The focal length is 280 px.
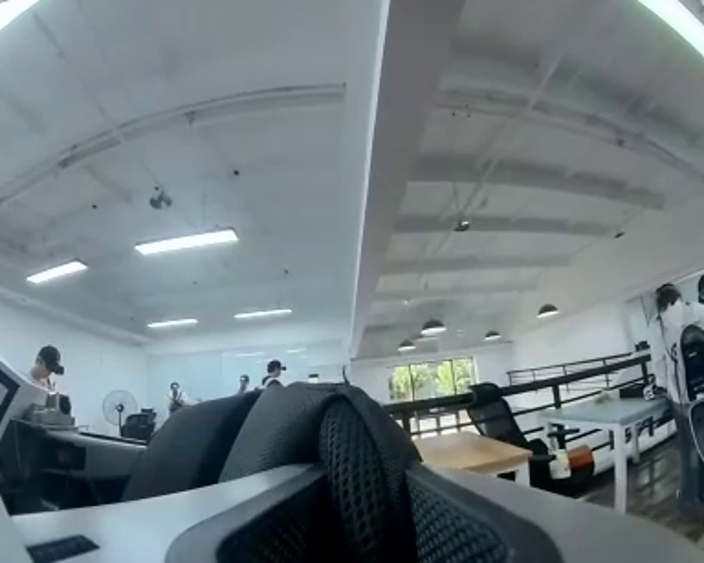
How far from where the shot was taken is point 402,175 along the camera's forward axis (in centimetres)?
140.2

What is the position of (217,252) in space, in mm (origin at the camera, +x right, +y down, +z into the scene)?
(-2413, -572, 4812)

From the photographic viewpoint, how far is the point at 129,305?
5719 mm

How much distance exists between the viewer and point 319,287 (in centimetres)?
681.9

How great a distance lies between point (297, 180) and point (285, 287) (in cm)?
365.2

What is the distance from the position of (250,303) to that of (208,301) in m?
1.077

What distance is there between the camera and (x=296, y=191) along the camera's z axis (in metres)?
3.735

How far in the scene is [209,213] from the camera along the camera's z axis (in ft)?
12.635

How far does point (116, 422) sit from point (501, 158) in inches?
335.85

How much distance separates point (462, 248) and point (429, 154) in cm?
289.1

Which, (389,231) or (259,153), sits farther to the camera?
(259,153)

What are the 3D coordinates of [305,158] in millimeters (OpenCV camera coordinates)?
(-548, -1450, 3206)

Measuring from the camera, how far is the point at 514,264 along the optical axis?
6032 mm

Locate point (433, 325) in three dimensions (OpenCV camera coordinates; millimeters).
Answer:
(1767, 928, 5801)

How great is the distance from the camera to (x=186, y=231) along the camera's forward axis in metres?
4.116

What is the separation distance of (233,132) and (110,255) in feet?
11.461

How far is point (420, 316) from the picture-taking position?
734.9cm

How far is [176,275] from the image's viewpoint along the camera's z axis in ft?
17.404

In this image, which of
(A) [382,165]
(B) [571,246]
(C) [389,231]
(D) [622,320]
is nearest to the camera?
(A) [382,165]

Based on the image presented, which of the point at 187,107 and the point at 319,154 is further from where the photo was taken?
the point at 319,154

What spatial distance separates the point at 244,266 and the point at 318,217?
210.6 cm

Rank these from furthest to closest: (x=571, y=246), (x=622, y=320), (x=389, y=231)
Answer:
(x=571, y=246) > (x=622, y=320) > (x=389, y=231)

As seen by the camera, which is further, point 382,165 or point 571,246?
point 571,246
